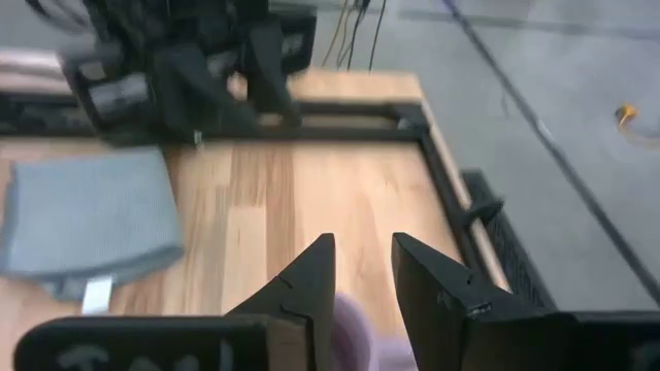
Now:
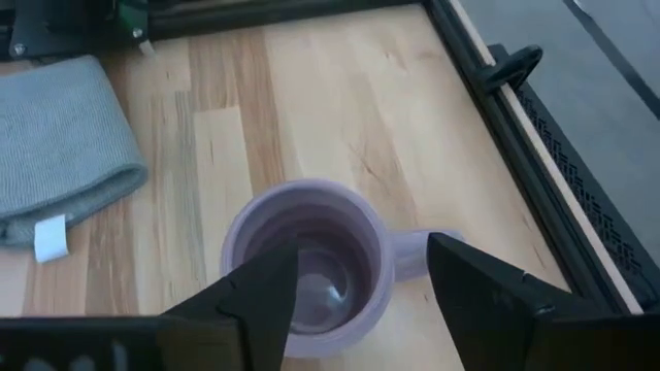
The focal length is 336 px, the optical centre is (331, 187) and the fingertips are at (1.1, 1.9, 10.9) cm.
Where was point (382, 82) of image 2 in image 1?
[380, 204]
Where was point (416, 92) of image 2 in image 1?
[405, 215]
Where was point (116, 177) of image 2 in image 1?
[158, 252]
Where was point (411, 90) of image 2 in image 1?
[402, 213]
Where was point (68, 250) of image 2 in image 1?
[108, 308]
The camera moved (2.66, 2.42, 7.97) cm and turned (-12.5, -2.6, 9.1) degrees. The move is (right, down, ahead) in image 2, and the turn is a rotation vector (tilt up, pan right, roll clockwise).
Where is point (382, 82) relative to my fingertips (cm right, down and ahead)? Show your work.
Same point in image 1: (380, 204)
Lens distortion: small
With the camera's turn undone = (380, 204) rotated by (12.5, 2.6, -9.1) degrees = (393, 121)
Parallax in y = 121 - 82 = 39 px
Pixels from centre = 121 - 187 = -66 px
Depth = (focal length * move down - pixels from centre * move ahead) / parallax = (336 * 2.42 - (-66) * 7.97) / 39 = (813.12 - (-526.02)) / 39 = 1339.14 / 39 = 34.3 cm
Right of the camera = (x - centre x) * depth / focal length = (382 - 331) * 34.3 / 336 = 5.2 cm
Down from the camera = (y - centre y) * depth / focal length = (82 - 187) * 34.3 / 336 = -10.7 cm
From the fingertips = (right, down, depth) - fingertips = (5.2, -10.7, 34.3) - (1.1, 1.9, 10.9) = (4.1, -12.6, 23.4) cm
Would closing now pinch that exact spot? no
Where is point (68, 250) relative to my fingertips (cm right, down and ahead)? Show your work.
Same point in image 1: (108, 308)
Lens distortion: small
With the camera's turn undone = (108, 308) rotated by (12.5, 2.6, -9.1) degrees = (156, 257)
Parallax in x = 156 - 68 = 88 px
Pixels from centre = 156 - 331 = -175 px
Depth = (focal length * move right - pixels from centre * move ahead) / parallax = (336 * 2.66 - (-175) * 7.97) / 88 = (893.76 - (-1394.75)) / 88 = 2288.51 / 88 = 26.0 cm
Right of the camera ~ -20.7 cm
Down from the camera ~ 5.0 cm
From the fingertips = (right, down, depth) - fingertips = (-20.7, 5.0, 26.0) - (1.1, 1.9, 10.9) = (-21.8, 3.1, 15.1) cm
Would closing now pinch that exact spot? no
